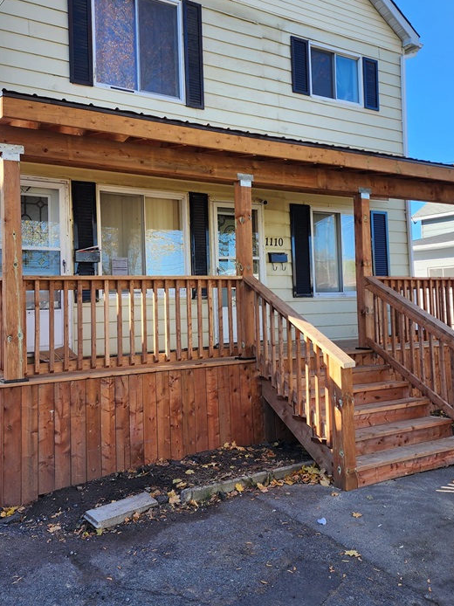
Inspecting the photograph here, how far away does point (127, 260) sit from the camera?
7.22 meters

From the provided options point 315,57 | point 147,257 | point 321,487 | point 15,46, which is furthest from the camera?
point 315,57

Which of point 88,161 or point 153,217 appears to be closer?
point 88,161

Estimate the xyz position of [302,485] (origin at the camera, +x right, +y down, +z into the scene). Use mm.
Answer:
(691, 1672, 5073)

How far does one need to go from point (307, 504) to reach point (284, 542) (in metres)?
0.72

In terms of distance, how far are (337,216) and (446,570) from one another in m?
6.78

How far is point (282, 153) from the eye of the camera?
20.2 ft

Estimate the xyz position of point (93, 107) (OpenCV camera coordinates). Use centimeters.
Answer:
(-122, -179, 487)

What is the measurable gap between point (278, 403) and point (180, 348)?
3.99 ft

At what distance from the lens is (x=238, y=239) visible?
6.24 metres

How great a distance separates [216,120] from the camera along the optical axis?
7849 mm

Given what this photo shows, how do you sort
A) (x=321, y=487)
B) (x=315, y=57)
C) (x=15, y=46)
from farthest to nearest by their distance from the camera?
(x=315, y=57), (x=15, y=46), (x=321, y=487)

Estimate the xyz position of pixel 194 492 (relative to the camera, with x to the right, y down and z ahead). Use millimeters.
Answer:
(-282, 1618, 4709)

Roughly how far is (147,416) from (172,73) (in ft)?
16.1

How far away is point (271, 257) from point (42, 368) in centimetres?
445

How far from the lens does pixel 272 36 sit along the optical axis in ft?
28.1

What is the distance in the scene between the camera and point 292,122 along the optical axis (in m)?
8.73

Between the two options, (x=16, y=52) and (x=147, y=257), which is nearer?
(x=16, y=52)

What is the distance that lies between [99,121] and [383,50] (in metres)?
7.26

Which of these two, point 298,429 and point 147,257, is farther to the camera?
point 147,257

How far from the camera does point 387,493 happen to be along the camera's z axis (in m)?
4.85

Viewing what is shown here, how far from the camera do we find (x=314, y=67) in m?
9.20

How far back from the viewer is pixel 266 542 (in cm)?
398
